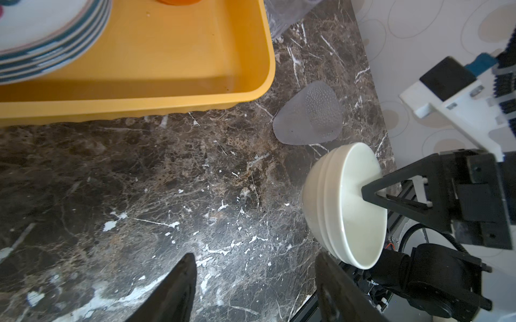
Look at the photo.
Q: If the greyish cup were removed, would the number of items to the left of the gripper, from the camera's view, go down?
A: no
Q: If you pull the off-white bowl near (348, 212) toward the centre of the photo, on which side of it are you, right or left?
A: left
